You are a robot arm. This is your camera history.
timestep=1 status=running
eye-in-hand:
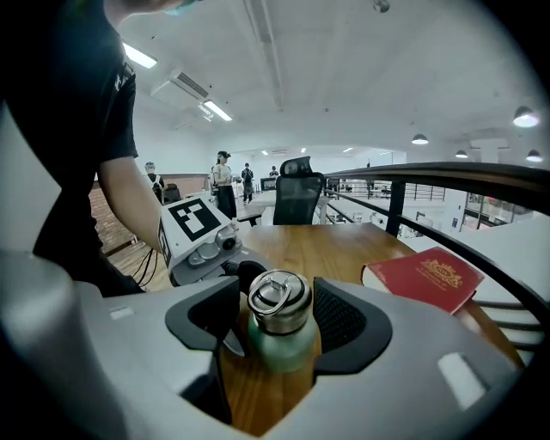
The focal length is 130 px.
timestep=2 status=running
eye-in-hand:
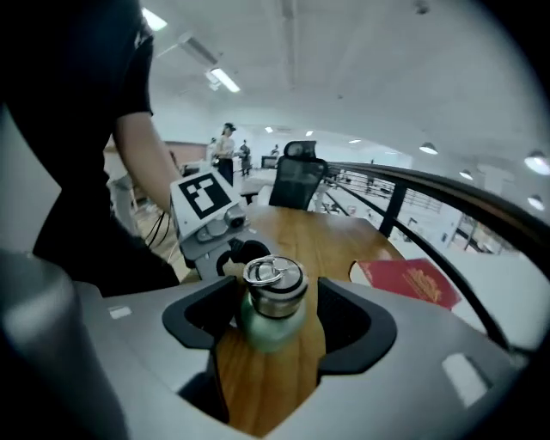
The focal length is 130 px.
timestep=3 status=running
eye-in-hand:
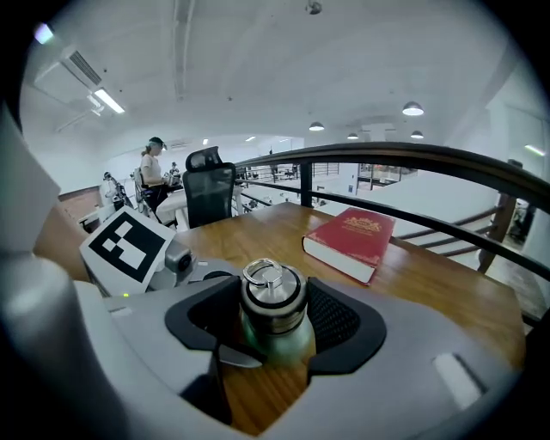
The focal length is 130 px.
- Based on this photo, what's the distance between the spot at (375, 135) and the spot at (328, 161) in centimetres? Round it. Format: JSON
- {"estimate_cm": 591}
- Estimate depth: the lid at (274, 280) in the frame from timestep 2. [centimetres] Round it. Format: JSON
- {"estimate_cm": 9}
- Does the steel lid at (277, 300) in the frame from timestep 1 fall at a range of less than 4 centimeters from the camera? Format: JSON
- {"estimate": false}
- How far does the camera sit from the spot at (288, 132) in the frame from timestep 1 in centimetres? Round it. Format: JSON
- {"estimate_cm": 385}
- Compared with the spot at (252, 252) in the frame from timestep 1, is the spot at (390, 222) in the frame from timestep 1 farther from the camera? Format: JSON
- {"estimate": true}
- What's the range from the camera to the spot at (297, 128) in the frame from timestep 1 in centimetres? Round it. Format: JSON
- {"estimate_cm": 371}
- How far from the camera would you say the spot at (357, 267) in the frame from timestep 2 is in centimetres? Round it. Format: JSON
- {"estimate_cm": 23}
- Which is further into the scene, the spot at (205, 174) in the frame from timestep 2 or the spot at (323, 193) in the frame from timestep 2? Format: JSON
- {"estimate": "spot at (323, 193) in the frame from timestep 2"}
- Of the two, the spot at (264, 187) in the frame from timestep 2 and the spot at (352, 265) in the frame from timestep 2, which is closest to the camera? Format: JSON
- {"estimate": "spot at (352, 265) in the frame from timestep 2"}
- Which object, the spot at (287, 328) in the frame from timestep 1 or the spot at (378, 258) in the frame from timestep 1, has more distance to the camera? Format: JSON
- {"estimate": "spot at (378, 258) in the frame from timestep 1"}
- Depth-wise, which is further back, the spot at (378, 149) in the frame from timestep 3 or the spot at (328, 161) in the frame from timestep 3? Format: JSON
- {"estimate": "spot at (328, 161) in the frame from timestep 3"}
